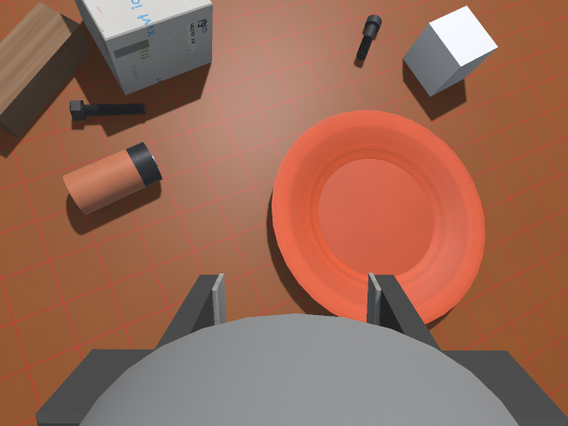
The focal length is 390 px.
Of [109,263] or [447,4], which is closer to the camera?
[109,263]

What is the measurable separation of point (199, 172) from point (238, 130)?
43 mm

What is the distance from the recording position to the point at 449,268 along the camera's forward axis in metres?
0.27

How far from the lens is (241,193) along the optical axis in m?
0.26

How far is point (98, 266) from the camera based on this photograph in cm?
23.4

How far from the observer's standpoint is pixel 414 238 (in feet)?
0.90

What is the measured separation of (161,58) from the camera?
25.1 cm

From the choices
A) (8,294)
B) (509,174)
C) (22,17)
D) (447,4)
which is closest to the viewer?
(8,294)

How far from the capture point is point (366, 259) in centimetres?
26.4

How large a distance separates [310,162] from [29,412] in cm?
21.9

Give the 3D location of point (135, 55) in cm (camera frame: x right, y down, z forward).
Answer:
(-9.1, -9.6, 23.6)

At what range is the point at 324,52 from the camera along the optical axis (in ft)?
1.01

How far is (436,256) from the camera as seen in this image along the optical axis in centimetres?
27.1

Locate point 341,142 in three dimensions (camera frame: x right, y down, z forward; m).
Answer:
(0.041, -0.051, 0.276)

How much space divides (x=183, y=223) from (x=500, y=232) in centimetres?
23.6

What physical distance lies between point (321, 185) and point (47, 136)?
0.18 meters

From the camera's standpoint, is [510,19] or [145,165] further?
[510,19]
